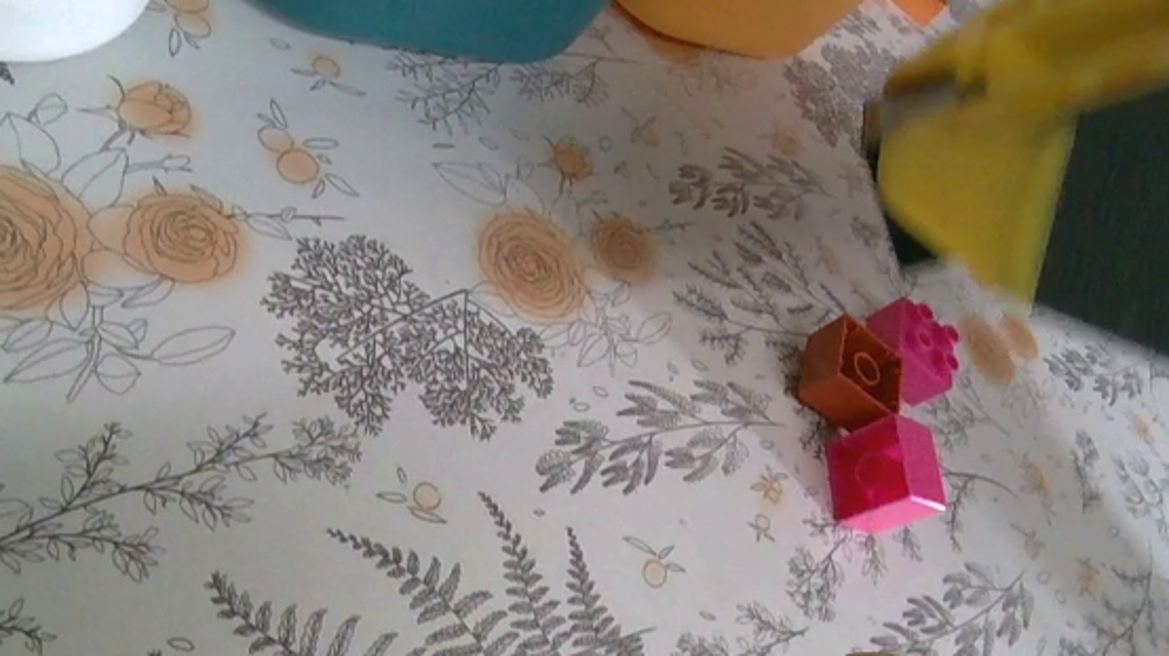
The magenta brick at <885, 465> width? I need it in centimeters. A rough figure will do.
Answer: It's about 4 cm across.
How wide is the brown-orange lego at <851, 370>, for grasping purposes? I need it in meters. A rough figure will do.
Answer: Best guess: 0.04 m.
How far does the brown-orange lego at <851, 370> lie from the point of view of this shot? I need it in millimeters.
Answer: I'd estimate 297 mm.
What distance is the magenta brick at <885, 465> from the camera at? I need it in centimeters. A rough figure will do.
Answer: 28 cm.
